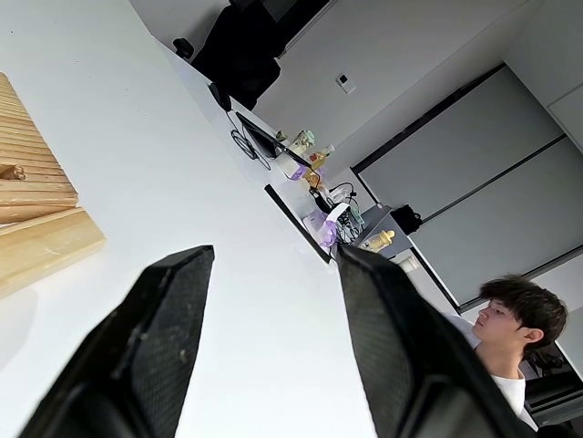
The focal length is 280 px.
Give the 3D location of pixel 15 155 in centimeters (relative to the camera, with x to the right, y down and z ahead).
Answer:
(-18.6, -5.4, 18.7)

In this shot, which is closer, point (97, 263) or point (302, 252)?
point (97, 263)

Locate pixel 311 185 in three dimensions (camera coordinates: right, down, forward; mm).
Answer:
(106, -199, 1123)

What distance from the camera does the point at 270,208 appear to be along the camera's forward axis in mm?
617

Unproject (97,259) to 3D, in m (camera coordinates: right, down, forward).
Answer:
(-0.148, 0.020, 0.218)

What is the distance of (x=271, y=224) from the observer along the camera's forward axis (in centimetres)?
56.5

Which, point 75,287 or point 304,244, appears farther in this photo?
point 304,244

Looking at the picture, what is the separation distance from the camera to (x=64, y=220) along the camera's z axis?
0.19 meters

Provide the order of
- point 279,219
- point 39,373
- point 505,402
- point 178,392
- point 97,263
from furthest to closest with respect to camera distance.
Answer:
point 279,219 → point 97,263 → point 39,373 → point 178,392 → point 505,402

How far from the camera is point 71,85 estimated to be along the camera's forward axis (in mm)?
320

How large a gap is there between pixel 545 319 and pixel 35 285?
1.08 meters

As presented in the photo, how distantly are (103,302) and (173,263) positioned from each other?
0.551 feet

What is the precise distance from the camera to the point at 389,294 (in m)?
0.07

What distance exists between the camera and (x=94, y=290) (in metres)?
0.20

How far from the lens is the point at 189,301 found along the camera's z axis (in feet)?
0.26

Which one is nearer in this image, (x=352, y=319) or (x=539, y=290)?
(x=352, y=319)

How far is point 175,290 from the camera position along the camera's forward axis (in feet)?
0.23

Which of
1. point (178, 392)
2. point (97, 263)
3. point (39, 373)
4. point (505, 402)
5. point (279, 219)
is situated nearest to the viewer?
point (505, 402)

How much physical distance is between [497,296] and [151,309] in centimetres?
102.4

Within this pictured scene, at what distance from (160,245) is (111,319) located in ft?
0.79

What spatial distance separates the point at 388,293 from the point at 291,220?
0.62 meters

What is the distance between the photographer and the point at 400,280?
0.07 meters

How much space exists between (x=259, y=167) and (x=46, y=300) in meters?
0.61
